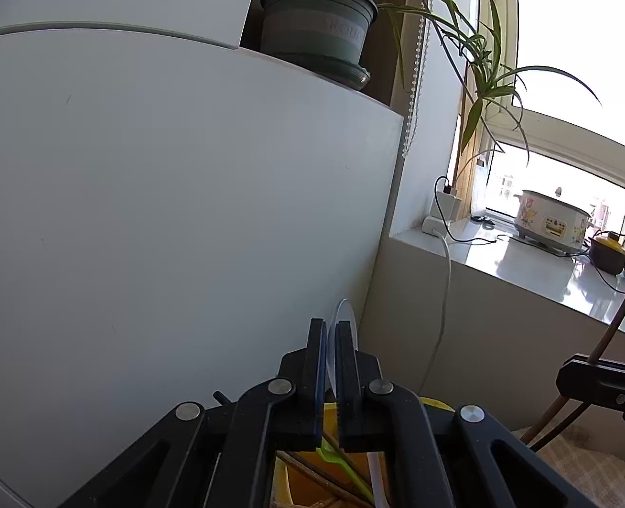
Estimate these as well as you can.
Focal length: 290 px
How much distance separates the camera from the green plastic utensil @ <342, 464> (cm)?
about 18.0 cm

Is the spot at <460, 376> or is the spot at <253, 97> the farther one from the camera?
the spot at <460, 376>

How much further from the lens than the spot at <355, 42> is the spot at <426, 249> (cm)?
about 16.8 cm

What is the direct line distance between the green plastic utensil @ <342, 464> and the spot at <426, 249> (cm)?
about 34.8 cm

Work out how far the spot at <532, 338> is from the camera's viewpoint. Give it in cm.
about 33.8 cm

Which of the spot at <476, 210> and the spot at <139, 397> is the camera farther from?
the spot at <476, 210>

What's the straight distance from the spot at <139, 397> over to the spot at <460, 376> (cm)?
about 46.3 cm

How far apart are the spot at <532, 338> and the spot at <355, 42> in real space, point to point (cm)?
about 46.8 cm

